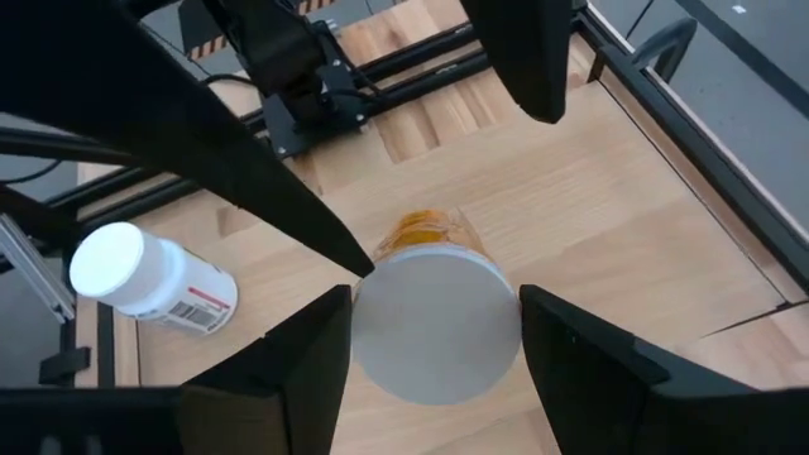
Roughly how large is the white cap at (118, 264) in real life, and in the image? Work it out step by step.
True size ≈ 4.3 cm
Edge pixels: (106, 302), (132, 225)
Size in pixels = √((132 - 106)² + (302 - 225)²) = 81 px
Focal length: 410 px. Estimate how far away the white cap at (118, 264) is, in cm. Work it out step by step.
Depth = focal length × true size / size in pixels = 410 × 4.3 / 81 = 21.8 cm
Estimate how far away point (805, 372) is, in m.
0.31
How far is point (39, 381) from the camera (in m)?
0.46
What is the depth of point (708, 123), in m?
1.32
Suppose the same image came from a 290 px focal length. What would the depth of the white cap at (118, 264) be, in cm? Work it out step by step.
Depth = focal length × true size / size in pixels = 290 × 4.3 / 81 = 15.4 cm
